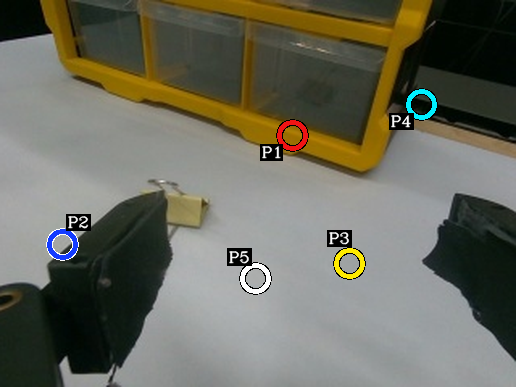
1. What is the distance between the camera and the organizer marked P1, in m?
0.310 m
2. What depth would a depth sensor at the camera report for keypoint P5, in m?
0.207 m
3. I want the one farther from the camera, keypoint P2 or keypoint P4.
keypoint P4
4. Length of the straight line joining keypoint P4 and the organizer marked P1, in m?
1.444 m
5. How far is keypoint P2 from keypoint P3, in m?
0.179 m
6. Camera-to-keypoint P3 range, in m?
0.221 m
